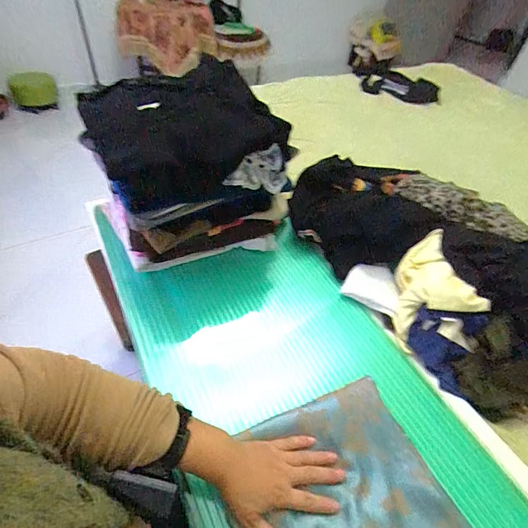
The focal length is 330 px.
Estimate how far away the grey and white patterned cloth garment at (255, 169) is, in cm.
57.6
